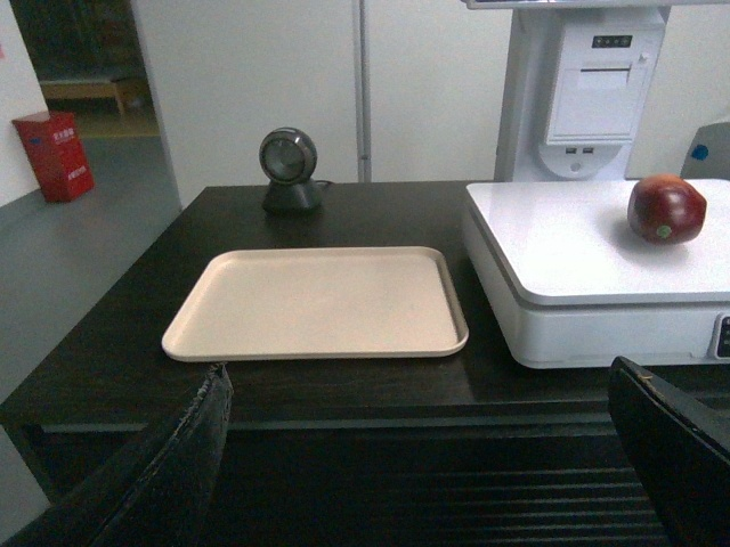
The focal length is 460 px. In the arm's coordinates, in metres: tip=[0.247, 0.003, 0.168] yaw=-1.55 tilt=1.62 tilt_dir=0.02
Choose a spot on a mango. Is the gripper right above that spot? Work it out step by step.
Mango: at (665, 209)
Where the gripper would land: below the picture
Error right in the picture ≈ 0.248 m
Error up in the picture ≈ 0.307 m
Picture right, in the arm's axes = (cos(yaw), sin(yaw)) = (cos(-1.55), sin(-1.55)) = (0.021, -1.000)
Picture up, in the arm's axes = (-sin(yaw), cos(yaw)) = (1.000, 0.021)
Move = error right · picture right + error up · picture up = 0.248 · (0.021, -1.000) + 0.307 · (1.000, 0.021) = (0.312, -0.242) m
Goal = tip + move = (0.247, 0.003) + (0.312, -0.242) = (0.559, -0.239) m
Length of the move = √(0.312² + (-0.242)²) = 0.395 m
Lined up (within 0.02 m)? 0.395 ≥ 0.02, so no
